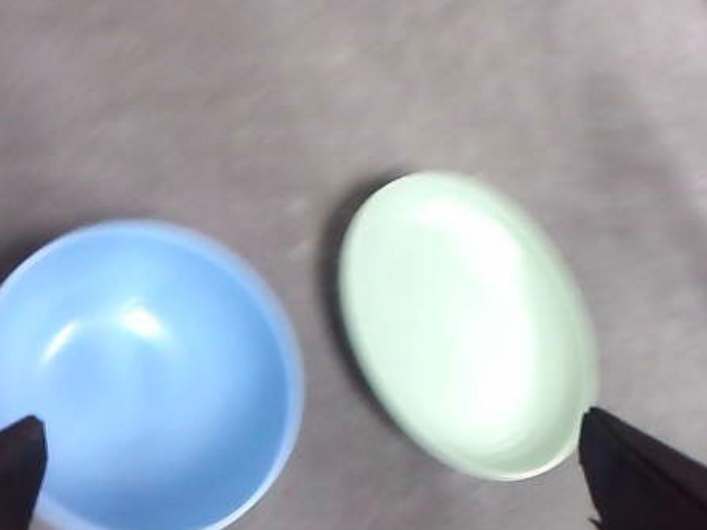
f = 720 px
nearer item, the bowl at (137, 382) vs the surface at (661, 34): bowl at (137, 382)
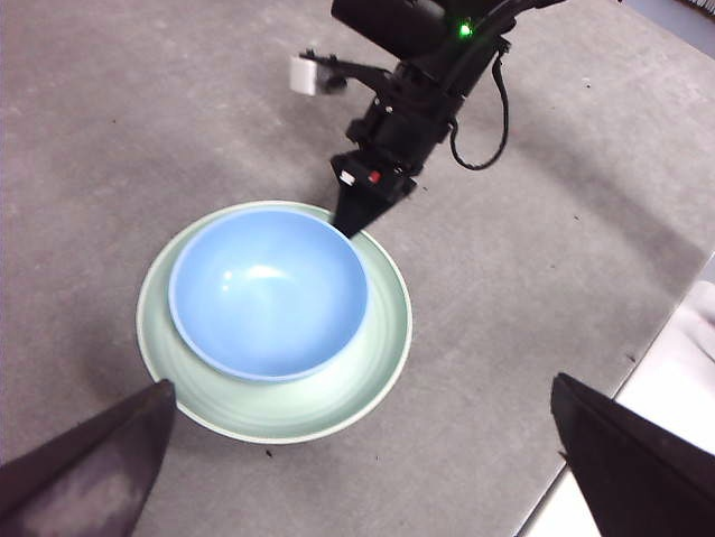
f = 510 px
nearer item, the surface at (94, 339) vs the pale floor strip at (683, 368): surface at (94, 339)
